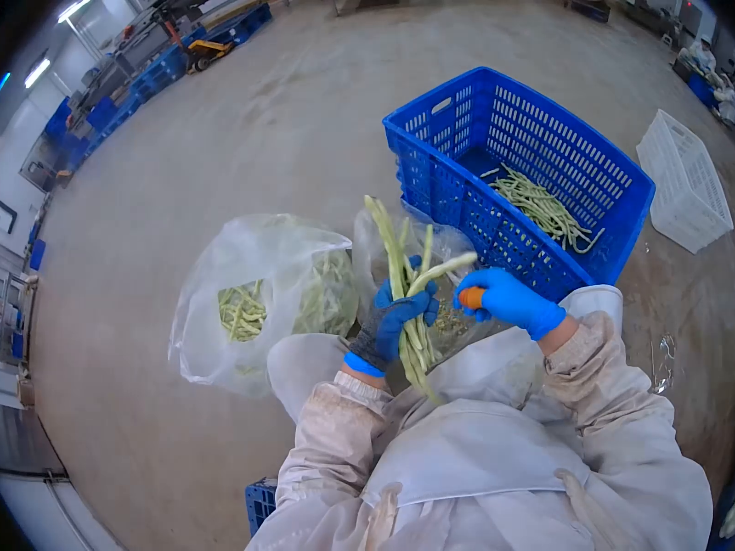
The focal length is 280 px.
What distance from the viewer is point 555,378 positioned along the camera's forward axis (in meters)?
0.273

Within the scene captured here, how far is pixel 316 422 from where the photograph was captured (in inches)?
13.17

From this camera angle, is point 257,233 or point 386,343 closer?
point 386,343

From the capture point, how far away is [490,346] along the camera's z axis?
0.587 m

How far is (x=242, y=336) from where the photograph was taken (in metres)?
0.718

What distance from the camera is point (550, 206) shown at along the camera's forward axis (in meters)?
0.880

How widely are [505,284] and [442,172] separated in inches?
16.77

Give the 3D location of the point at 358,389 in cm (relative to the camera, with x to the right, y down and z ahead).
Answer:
(-1.3, 15.0, 35.3)

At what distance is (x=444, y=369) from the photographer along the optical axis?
2.039ft

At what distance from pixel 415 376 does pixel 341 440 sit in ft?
0.484

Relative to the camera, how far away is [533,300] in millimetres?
293

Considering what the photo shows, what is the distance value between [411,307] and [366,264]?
0.400 metres

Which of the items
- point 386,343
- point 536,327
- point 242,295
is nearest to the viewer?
point 536,327

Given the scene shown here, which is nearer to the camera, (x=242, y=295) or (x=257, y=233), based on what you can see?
(x=257, y=233)

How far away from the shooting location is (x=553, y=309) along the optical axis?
0.277 m

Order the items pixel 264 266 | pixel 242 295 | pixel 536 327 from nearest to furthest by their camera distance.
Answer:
pixel 536 327, pixel 264 266, pixel 242 295

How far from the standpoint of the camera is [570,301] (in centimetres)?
42.1

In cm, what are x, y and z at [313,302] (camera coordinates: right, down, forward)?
(-13.0, 6.3, 67.0)

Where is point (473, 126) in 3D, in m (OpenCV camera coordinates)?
(0.406, -0.590, 0.944)

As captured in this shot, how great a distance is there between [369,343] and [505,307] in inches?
7.06

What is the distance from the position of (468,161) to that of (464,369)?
855 millimetres

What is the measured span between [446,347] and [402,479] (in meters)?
0.602
